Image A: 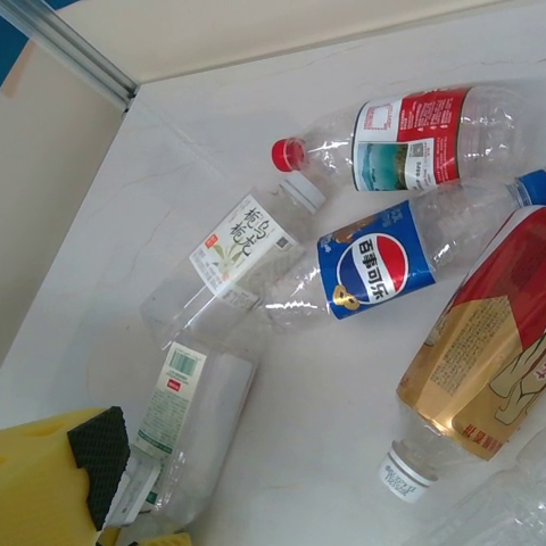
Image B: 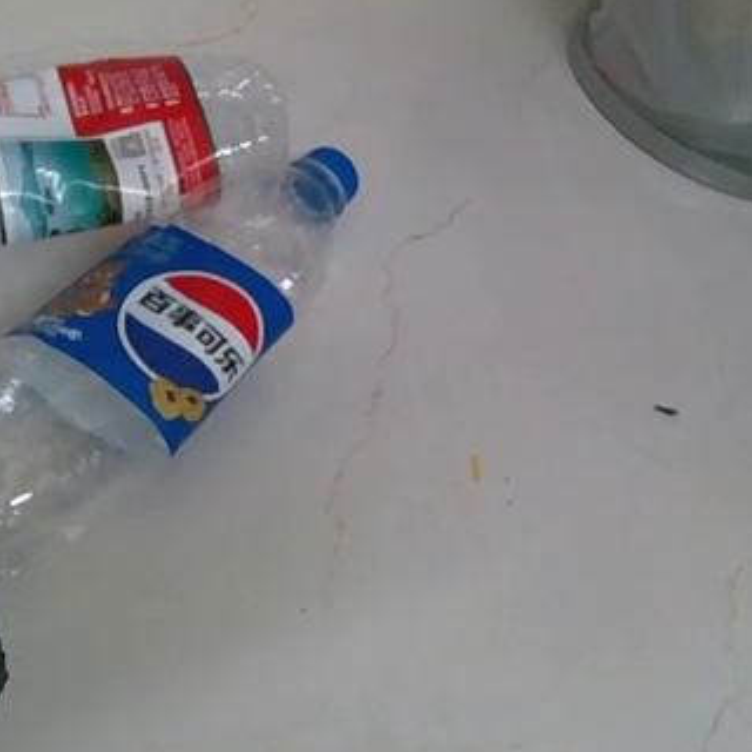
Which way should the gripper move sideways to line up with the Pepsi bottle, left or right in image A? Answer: Right
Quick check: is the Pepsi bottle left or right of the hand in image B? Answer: Left
